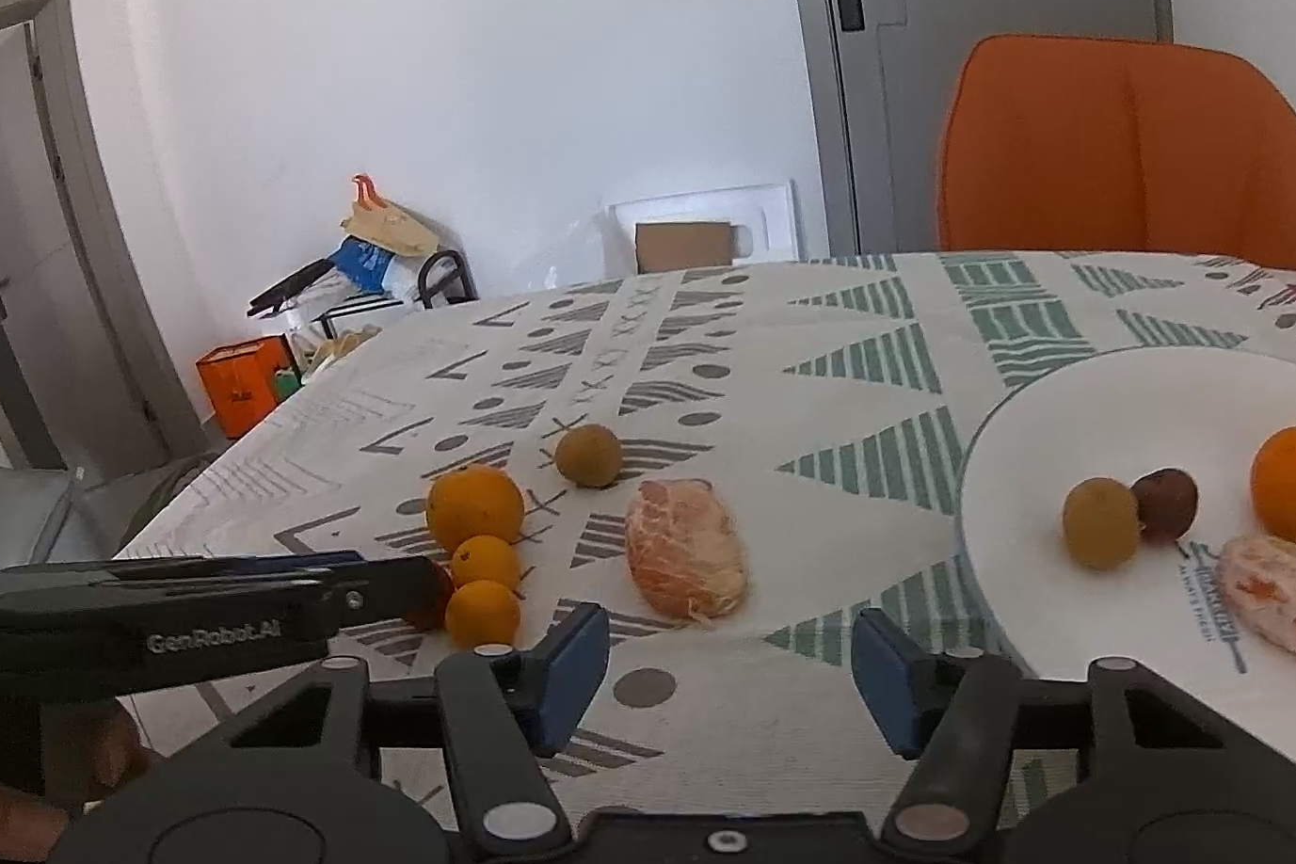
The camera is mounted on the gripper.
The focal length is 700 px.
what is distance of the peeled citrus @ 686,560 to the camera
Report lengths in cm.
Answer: about 22.2 centimetres
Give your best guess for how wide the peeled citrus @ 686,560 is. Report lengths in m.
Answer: about 0.041 metres
